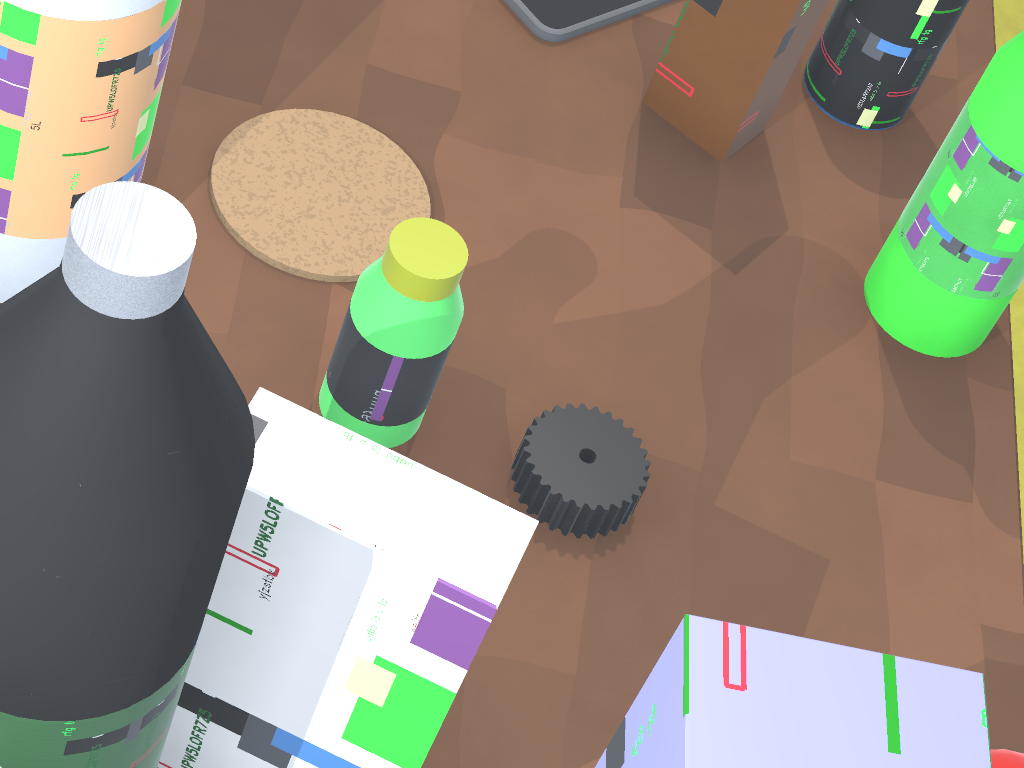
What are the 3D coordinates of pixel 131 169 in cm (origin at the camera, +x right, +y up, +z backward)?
(-14.5, 8.2, -92.6)

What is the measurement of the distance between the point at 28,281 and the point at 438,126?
0.716 feet

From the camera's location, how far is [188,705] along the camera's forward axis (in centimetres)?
80.6

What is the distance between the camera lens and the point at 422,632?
73.3 centimetres

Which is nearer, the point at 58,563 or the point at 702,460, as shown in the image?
the point at 58,563

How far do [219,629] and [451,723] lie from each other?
0.477 ft

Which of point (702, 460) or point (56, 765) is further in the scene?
point (702, 460)

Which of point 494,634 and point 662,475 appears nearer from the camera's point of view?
point 494,634

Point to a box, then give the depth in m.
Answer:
[340, 604], 0.738 m

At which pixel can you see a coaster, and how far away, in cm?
[314,192], 102.7 cm

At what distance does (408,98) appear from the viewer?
108.4 centimetres

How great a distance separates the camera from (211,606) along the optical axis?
2.501 feet

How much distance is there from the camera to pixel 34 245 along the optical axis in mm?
927

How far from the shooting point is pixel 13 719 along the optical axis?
2.192 ft

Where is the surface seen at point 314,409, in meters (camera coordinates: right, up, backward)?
(-0.078, -0.010, -0.961)

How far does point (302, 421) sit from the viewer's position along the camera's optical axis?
73.5 centimetres

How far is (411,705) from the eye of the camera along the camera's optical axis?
0.761 metres

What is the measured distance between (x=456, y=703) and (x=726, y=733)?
0.205 meters

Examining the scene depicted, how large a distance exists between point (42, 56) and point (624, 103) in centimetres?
34.6
